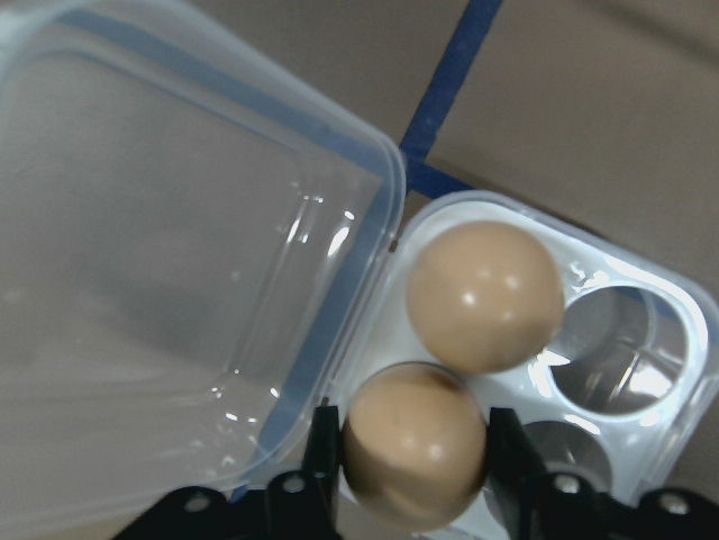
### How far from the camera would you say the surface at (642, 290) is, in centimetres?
17.0

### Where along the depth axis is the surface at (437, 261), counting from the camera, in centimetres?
13.7

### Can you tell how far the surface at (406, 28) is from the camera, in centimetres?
18.0

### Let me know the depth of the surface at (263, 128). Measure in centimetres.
18.6

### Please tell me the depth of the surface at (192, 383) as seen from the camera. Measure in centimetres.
19.9

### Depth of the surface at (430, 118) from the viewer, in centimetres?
18.3

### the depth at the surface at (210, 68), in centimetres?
18.4

